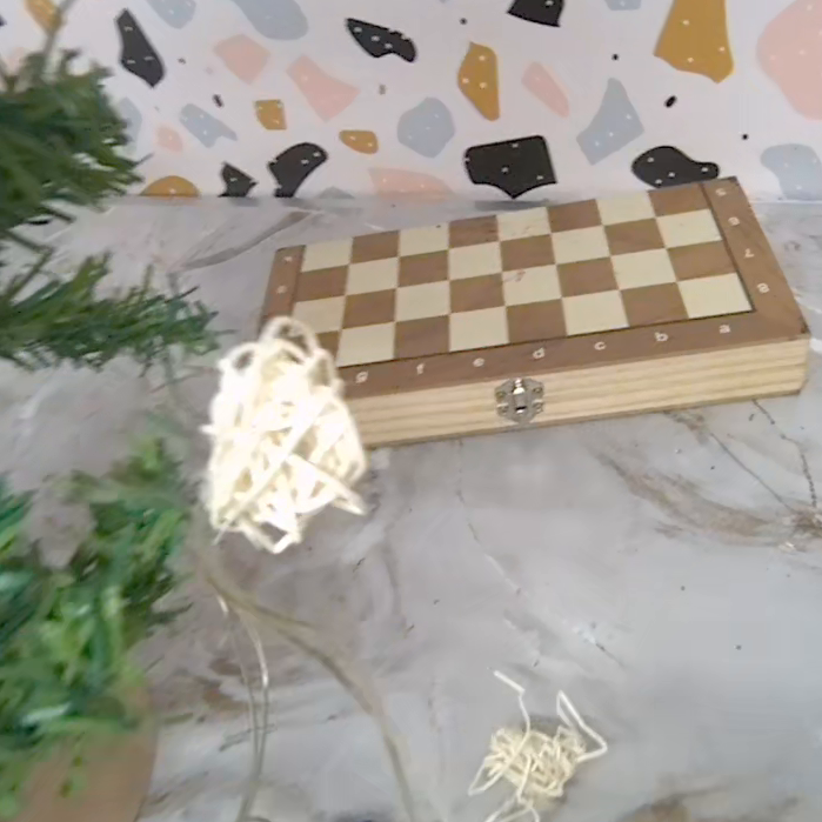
Please report the distance between the lens and the chessboard. (in cm) about 34.6 cm
What is the real-world size of the chessboard at its longest, in cm? about 20.3 cm
